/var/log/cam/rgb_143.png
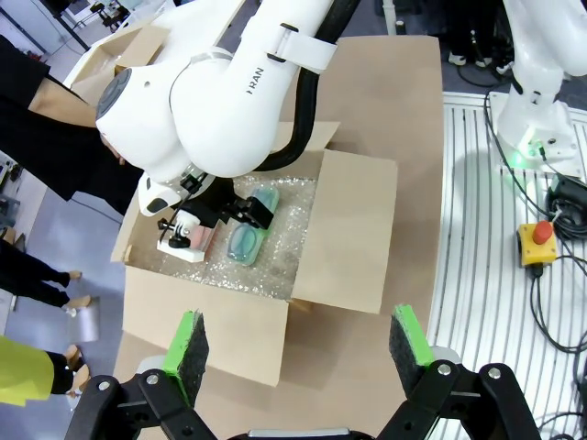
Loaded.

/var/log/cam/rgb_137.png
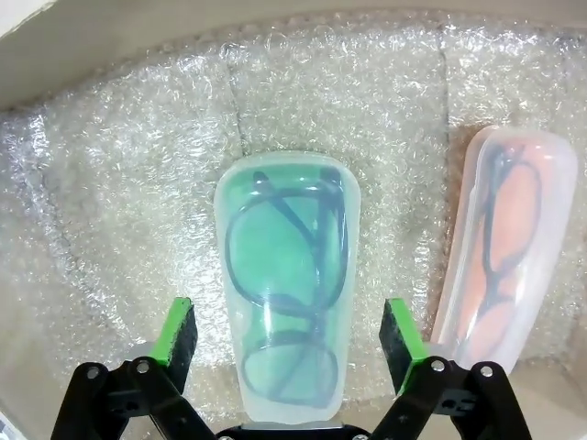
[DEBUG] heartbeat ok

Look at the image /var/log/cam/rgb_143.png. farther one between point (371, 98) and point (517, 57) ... point (371, 98)
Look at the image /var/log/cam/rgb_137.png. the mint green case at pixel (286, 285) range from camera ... 139 mm
